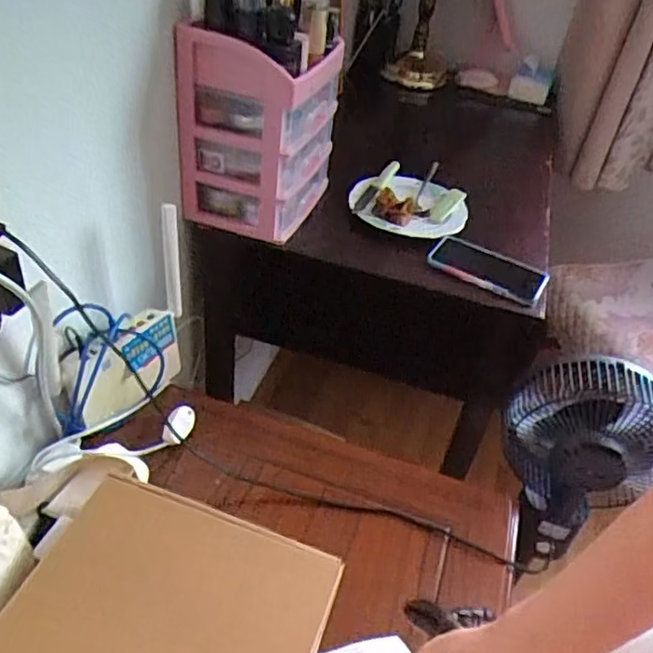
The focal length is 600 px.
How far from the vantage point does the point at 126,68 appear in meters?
0.74

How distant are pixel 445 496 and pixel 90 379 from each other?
450 mm

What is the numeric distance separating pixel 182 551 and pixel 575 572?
357 millimetres

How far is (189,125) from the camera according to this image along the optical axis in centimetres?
80.9

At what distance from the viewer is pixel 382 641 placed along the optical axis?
0.60 meters

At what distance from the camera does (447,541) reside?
0.70 m

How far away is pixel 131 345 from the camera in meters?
0.73

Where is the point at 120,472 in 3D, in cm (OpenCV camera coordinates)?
(-22.5, 15.9, 65.8)

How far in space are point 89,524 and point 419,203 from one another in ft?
2.28

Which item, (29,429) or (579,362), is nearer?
(29,429)

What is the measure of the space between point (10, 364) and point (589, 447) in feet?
2.27

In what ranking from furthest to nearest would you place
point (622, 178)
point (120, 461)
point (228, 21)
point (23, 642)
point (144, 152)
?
point (622, 178) > point (144, 152) > point (228, 21) > point (120, 461) > point (23, 642)

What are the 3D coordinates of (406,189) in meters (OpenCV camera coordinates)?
(0.138, -0.238, 1.049)

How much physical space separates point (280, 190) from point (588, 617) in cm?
64.6

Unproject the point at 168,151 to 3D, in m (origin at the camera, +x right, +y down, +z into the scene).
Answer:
(-0.216, -0.240, 0.826)

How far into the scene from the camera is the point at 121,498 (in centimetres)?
59.9

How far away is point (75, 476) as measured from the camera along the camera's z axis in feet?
2.12

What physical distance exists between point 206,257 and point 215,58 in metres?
0.31

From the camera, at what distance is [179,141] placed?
0.82 m

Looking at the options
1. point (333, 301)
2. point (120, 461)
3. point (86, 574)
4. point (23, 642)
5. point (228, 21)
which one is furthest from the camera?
point (333, 301)

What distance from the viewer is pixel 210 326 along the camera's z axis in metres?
1.05

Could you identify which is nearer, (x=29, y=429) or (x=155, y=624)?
(x=155, y=624)

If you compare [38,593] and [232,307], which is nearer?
[38,593]
